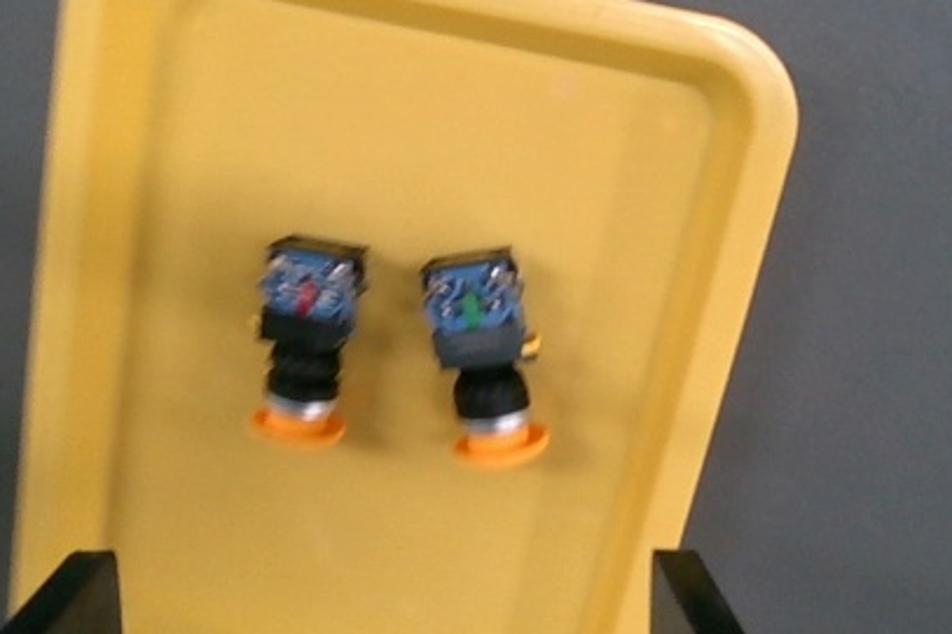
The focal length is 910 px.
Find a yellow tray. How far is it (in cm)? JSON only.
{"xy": [377, 611], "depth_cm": 40.1}
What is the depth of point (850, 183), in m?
0.33
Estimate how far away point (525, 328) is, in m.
0.36
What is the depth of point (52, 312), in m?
0.36
